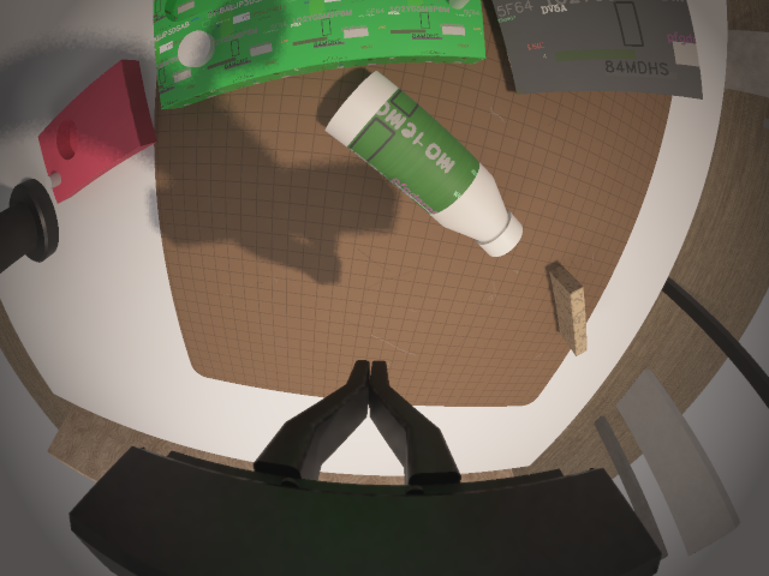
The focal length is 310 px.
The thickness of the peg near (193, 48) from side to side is 2.2 cm.
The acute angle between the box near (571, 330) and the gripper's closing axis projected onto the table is 63 deg.
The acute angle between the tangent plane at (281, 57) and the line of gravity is 90 deg.
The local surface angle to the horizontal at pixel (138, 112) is 89 deg.
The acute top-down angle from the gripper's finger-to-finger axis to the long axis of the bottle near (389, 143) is 41 deg.
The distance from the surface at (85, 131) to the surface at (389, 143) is 22.7 cm.
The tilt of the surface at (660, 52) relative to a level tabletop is 47 deg.
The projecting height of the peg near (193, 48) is 0.6 cm.
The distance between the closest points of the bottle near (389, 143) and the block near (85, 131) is 13.0 cm.
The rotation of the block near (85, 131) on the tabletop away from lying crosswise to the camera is 10 deg.
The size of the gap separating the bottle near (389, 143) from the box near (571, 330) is 6.8 cm.
